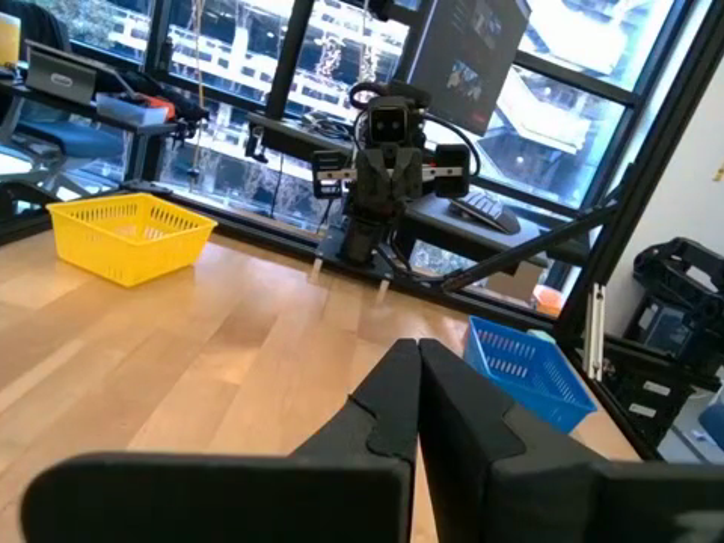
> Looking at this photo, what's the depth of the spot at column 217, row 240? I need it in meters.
0.749
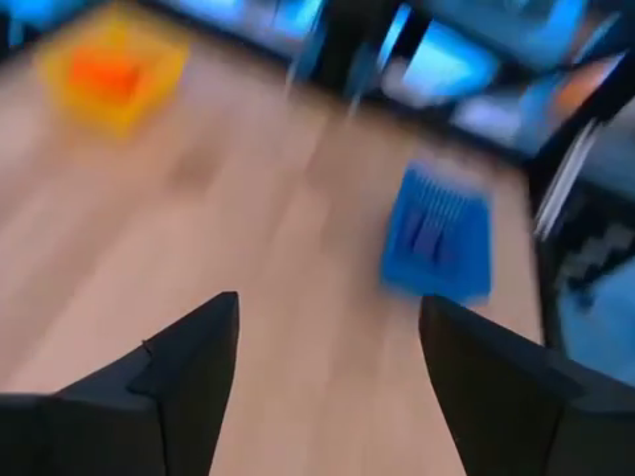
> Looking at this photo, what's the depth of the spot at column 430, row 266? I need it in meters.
0.518
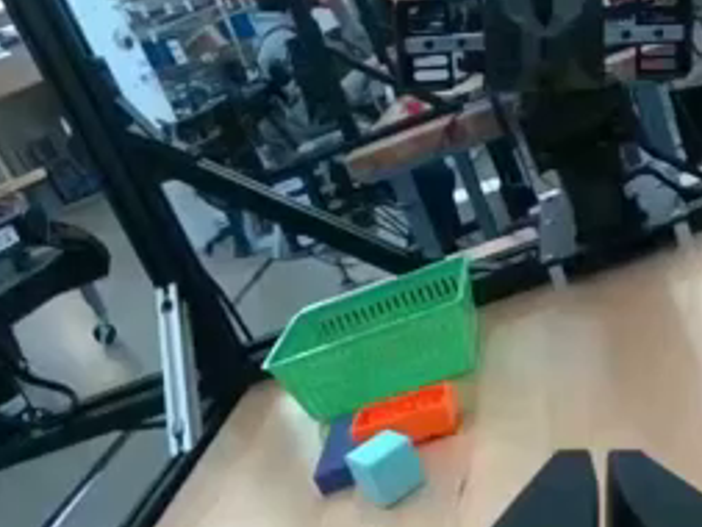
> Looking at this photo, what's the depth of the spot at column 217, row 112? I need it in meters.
2.162
